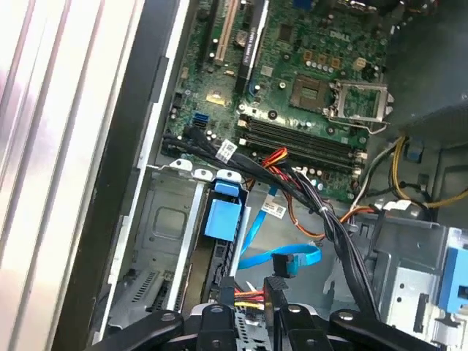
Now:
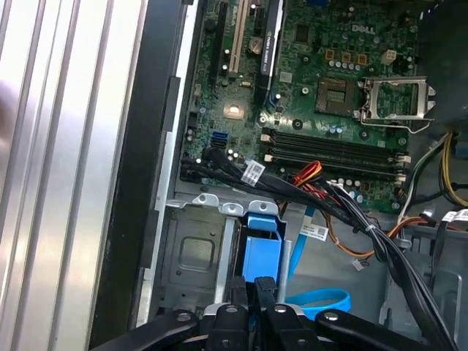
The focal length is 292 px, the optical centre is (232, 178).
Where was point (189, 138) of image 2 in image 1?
[173, 116]
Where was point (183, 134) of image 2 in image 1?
[167, 111]
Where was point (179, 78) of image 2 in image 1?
[168, 58]
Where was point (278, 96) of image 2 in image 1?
[257, 87]
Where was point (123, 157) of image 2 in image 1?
[114, 119]
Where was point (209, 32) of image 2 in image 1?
[201, 20]
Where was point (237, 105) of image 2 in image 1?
[220, 91]
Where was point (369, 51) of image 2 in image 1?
[343, 56]
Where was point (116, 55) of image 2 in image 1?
[111, 31]
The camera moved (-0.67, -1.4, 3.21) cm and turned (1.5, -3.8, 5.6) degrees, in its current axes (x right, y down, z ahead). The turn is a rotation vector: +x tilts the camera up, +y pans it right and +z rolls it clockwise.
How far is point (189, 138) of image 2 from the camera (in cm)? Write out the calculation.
Match in image 1: (173, 116)
Lens distortion: small
With the camera's turn undone = (173, 116) rotated by (-1.5, 3.8, -5.6) degrees = (188, 130)
Parallax in y = 130 − 138 = -8 px, too small to triangulate
Depth by eye ≈ 30.7 cm
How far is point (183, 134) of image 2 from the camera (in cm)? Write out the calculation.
Match in image 1: (167, 111)
Lens distortion: small
With the camera's turn undone = (167, 111) rotated by (-1.5, 3.8, -5.6) degrees = (182, 125)
Parallax in y = 125 − 134 = -9 px, too small to triangulate
Depth by eye ≈ 31.1 cm
